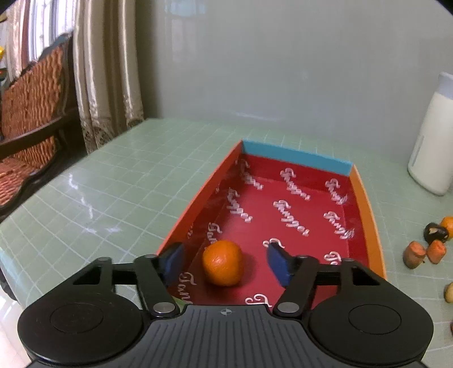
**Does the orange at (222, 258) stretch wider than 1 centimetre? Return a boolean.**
true

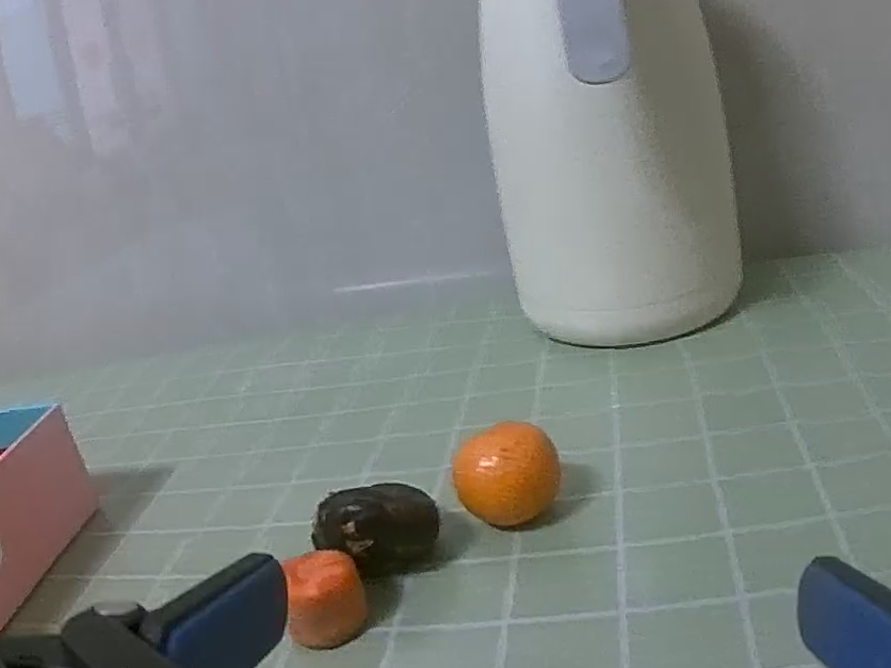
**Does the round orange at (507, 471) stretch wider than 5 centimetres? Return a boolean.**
false

